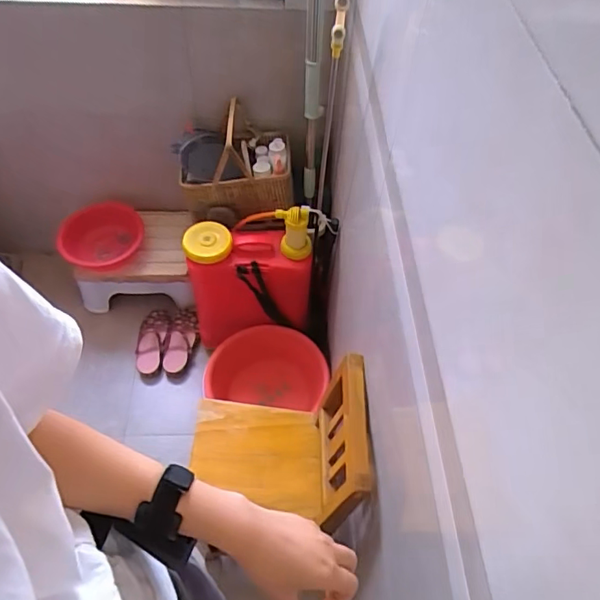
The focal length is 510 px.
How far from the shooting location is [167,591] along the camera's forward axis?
454 millimetres

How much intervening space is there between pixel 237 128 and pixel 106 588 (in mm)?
1305

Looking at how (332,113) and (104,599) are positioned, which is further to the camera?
(332,113)

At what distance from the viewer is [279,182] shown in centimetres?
136.0

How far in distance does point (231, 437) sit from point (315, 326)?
550 mm

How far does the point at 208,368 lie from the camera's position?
1.57 metres

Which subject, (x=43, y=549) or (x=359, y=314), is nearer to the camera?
(x=43, y=549)

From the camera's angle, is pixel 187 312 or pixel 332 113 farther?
pixel 187 312

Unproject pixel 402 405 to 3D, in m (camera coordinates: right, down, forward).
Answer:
(0.254, 0.262, 1.269)

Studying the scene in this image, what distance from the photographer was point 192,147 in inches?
53.10

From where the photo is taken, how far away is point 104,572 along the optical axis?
14.28 inches

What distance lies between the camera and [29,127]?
1535mm

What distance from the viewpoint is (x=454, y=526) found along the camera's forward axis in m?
1.10

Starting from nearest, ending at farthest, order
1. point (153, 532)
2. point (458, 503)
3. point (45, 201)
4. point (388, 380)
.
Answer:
point (153, 532) → point (458, 503) → point (388, 380) → point (45, 201)

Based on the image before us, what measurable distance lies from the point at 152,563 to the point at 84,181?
1.46 metres

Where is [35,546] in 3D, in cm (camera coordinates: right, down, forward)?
(-16.0, 14.9, 30.9)

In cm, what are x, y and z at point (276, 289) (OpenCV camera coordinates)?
(-6.5, -3.0, 143.0)

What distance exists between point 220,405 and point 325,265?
0.52 m

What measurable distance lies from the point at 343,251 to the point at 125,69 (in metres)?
0.76

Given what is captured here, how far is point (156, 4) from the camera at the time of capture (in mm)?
1203

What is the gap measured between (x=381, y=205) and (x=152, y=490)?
0.92m

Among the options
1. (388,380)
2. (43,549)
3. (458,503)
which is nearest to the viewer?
(43,549)

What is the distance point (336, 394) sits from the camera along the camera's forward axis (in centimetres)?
110.4
